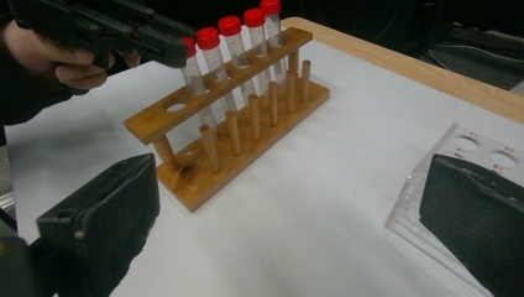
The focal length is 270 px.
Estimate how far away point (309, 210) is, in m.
0.256
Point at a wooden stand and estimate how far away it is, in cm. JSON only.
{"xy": [195, 170], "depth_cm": 28.2}
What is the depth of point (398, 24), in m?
1.382
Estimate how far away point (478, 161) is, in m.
0.194
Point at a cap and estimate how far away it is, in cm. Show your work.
Location: (208, 40)
Endpoints: (197, 38), (219, 38)
Apparent span = 219 - 197 = 22 px
Physical span ≈ 1.9 cm
Distance = focal length × physical span / apparent span = 270 × 1.9 / 22 = 23.3 cm
